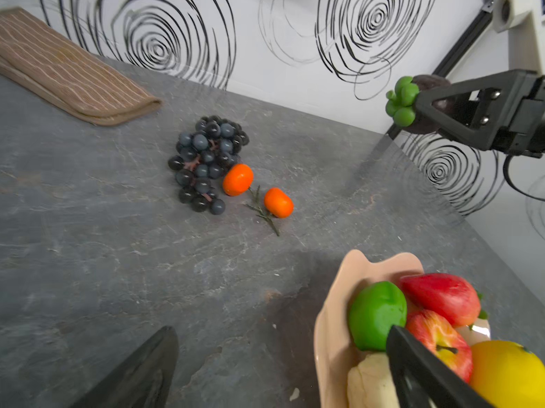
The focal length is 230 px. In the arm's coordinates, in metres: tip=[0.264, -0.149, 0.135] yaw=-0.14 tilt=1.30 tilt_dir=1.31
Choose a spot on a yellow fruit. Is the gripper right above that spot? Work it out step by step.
Yellow fruit: at (511, 379)
Going straight down, the gripper lands at: (210, 398)
Gap right in the picture ≈ 0.228 m
Gap up in the picture ≈ 0.010 m
Picture right, in the arm's axes = (cos(yaw), sin(yaw)) = (cos(-0.14), sin(-0.14)) = (0.990, -0.140)
Picture up, in the arm's axes = (-sin(yaw), cos(yaw)) = (0.140, 0.990)
Move = gap right · picture right + gap up · picture up = 0.228 · (0.990, -0.140) + 0.010 · (0.140, 0.990) = (0.227, -0.022) m
New position = tip + move = (0.264, -0.149) + (0.227, -0.022) = (0.491, -0.171) m
Distance to move = √(0.227² + (-0.022)²) = 0.228 m
Lined up (within 0.02 m)? 0.228 ≥ 0.02, so no
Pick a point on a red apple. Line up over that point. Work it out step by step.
Red apple: at (428, 326)
Going straight down, the gripper lands at: (210, 398)
Gap right in the picture ≈ 0.180 m
Gap up in the picture ≈ 0.051 m
Picture right, in the arm's axes = (cos(yaw), sin(yaw)) = (cos(-0.14), sin(-0.14)) = (0.990, -0.140)
Picture up, in the arm's axes = (-sin(yaw), cos(yaw)) = (0.140, 0.990)
Move = gap right · picture right + gap up · picture up = 0.180 · (0.990, -0.140) + 0.051 · (0.140, 0.990) = (0.185, 0.025) m
New position = tip + move = (0.264, -0.149) + (0.185, 0.025) = (0.449, -0.124) m
Distance to move = √(0.185² + 0.025²) = 0.187 m
Lined up before the move (within 0.02 m)? 0.187 ≥ 0.02, so no
